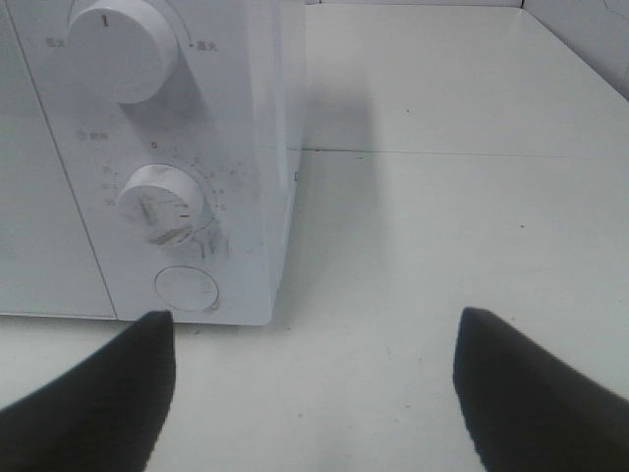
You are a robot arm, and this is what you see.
How much does the wrist need to advance for the fingertips to be even with the round button at pixel (184,287)?
A) 0.299 meters
B) 0.144 meters
B)
How much do the fingers need to go left or right to get in line with the round button at pixel (184,287)?
A) left by 0.070 meters
B) right by 0.070 meters
A)
